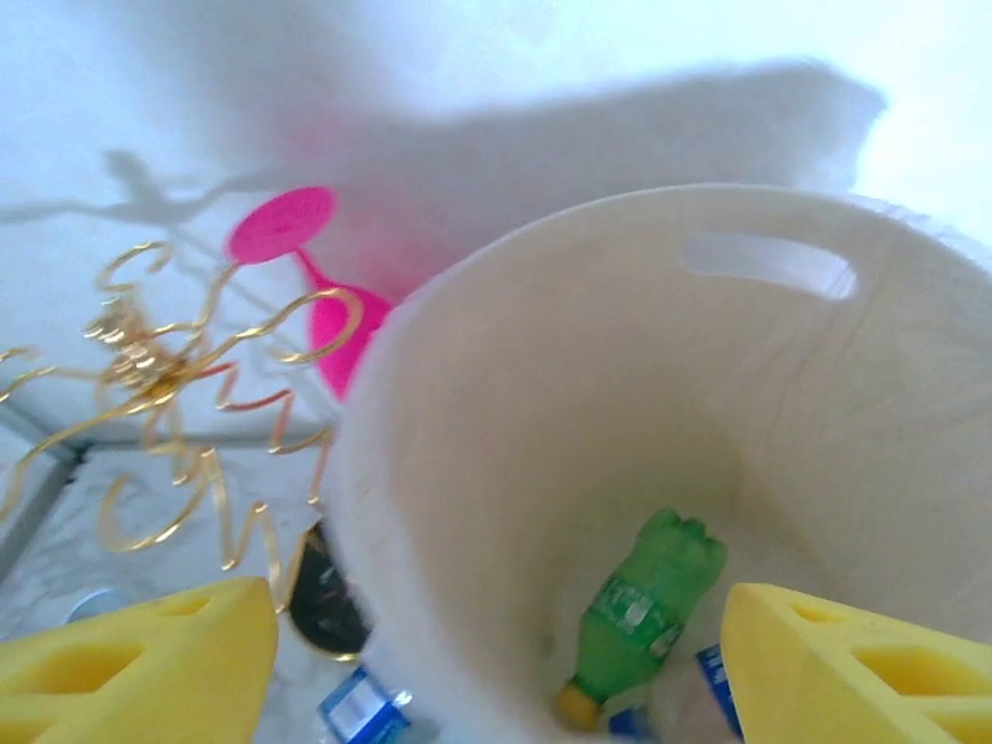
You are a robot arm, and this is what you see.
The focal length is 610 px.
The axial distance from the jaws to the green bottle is 22 cm.
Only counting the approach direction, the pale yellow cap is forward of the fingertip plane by 21 cm.
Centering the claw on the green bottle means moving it 9 cm right and 23 cm down.
